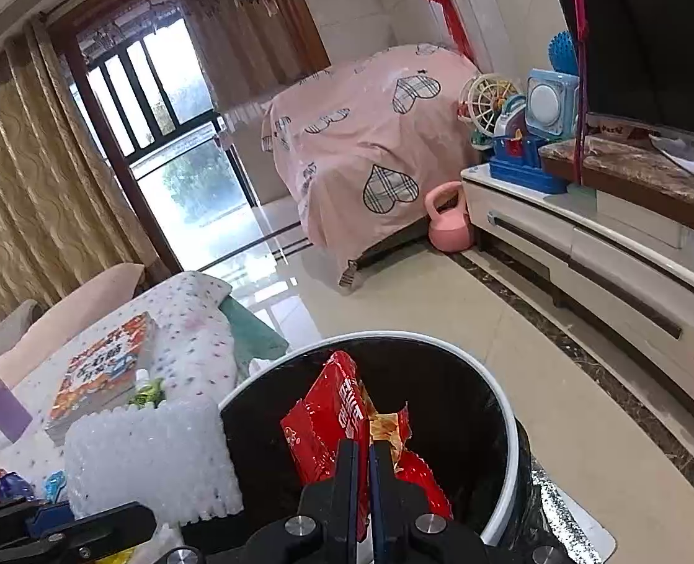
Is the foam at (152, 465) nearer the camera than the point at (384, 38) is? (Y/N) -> Y
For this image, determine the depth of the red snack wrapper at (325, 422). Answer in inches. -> 5.6 inches
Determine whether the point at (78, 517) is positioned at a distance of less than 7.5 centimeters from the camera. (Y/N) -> N
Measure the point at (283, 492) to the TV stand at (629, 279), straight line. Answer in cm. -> 73.5 centimeters
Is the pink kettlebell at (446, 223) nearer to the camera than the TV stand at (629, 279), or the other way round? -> The TV stand
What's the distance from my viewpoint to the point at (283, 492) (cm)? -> 25.8 centimeters
